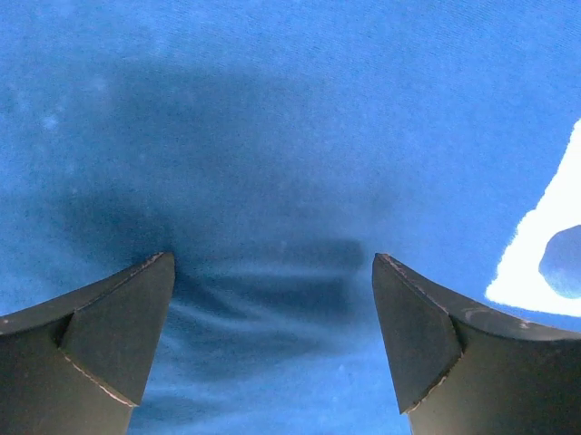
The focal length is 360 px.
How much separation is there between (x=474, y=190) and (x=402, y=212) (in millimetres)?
37

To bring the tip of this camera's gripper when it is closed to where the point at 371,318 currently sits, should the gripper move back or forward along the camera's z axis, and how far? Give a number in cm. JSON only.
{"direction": "forward", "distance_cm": 3.4}

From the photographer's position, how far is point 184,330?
0.524ft

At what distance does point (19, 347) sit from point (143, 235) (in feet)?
0.254

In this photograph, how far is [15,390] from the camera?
0.065 meters

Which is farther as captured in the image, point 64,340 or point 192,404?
point 192,404

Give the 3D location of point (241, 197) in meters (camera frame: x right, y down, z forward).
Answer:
(-0.017, -0.010, 0.142)

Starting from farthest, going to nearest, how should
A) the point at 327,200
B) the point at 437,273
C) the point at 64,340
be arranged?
1. the point at 437,273
2. the point at 327,200
3. the point at 64,340

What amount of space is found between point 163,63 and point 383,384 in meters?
0.196

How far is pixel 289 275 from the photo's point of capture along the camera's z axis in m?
0.161

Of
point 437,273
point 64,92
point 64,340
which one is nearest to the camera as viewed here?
point 64,340

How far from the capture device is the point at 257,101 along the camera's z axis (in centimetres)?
12.9

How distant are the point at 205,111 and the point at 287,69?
3.3cm

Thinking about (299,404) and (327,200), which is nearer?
(327,200)

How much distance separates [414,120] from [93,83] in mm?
120

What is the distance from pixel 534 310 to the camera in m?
0.203

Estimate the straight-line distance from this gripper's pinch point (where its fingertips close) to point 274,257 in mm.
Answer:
6

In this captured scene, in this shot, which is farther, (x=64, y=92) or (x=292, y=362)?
(x=292, y=362)

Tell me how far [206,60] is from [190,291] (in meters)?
0.091

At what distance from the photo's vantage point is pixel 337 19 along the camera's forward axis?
124 mm

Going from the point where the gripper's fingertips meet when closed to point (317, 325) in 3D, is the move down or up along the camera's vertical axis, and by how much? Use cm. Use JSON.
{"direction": "down", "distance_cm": 3.6}

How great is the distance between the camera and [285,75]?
5.02 inches

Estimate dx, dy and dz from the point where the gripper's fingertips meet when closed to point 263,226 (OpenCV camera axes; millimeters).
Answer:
(-3, -15, -1)

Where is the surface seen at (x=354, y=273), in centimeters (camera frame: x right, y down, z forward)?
(3.3, 2.5, 16.9)

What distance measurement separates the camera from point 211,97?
4.96 inches

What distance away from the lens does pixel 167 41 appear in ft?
0.383

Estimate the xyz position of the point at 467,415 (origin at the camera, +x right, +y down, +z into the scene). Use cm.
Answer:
(3.8, 4.1, 7.4)
